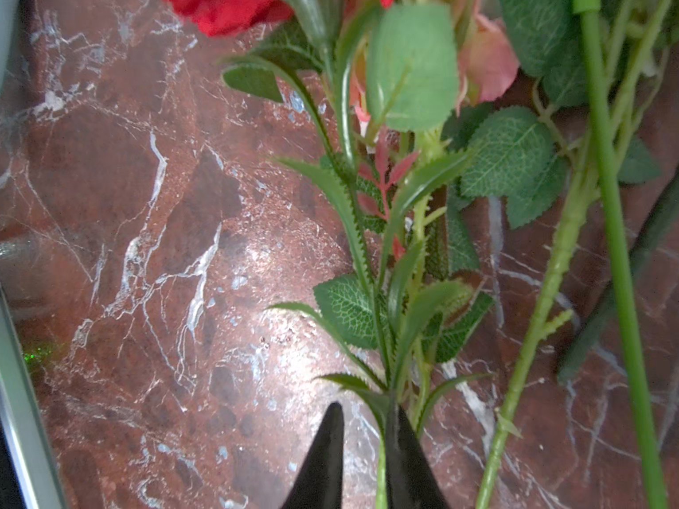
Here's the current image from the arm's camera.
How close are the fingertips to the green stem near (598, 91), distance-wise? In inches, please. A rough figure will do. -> Something like 5 inches.
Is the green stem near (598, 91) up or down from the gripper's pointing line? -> It's up in the gripper's frame.
